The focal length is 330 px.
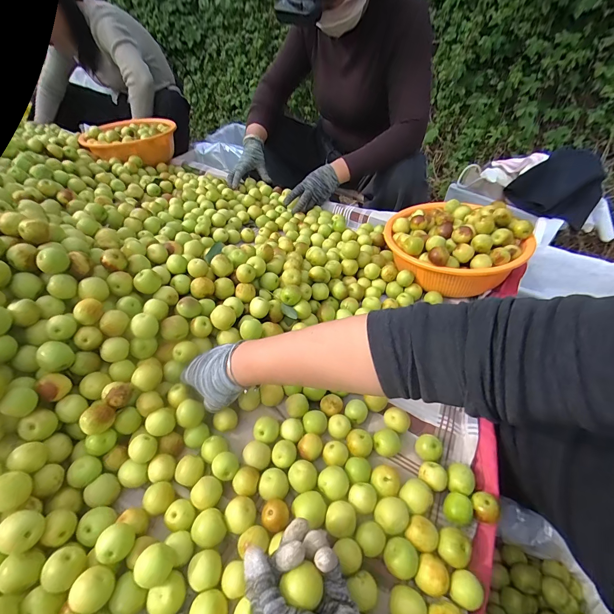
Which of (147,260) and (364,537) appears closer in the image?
(364,537)

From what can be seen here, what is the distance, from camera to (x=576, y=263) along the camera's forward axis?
102.2cm

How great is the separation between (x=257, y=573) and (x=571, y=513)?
36.1cm

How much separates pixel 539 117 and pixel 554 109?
0.268ft

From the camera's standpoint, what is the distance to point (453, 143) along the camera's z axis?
179.6 centimetres

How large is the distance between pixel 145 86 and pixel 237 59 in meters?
1.194

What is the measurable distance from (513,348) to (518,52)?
2128 mm

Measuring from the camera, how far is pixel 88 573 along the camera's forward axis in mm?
285

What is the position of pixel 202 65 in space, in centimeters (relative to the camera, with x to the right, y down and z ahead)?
(-71.2, -163.7, 221.1)

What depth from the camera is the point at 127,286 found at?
45.7 centimetres

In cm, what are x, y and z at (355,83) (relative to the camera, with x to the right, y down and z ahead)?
(13.9, -64.4, 93.7)

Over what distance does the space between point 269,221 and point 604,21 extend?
1901mm

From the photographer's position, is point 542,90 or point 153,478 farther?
point 542,90

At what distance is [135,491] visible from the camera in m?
0.381

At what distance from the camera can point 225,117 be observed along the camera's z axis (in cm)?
218.4

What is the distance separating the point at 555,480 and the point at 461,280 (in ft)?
1.019

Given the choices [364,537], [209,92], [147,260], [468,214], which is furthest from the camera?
[209,92]

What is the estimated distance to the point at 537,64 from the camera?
1595 millimetres

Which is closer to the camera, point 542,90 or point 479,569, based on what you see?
point 479,569

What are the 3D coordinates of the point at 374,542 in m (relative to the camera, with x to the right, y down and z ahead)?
(0.069, 0.240, 0.331)

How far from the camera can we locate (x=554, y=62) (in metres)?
1.569

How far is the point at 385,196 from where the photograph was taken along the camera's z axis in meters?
0.973

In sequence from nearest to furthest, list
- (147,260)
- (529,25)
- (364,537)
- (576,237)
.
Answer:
1. (364,537)
2. (147,260)
3. (576,237)
4. (529,25)
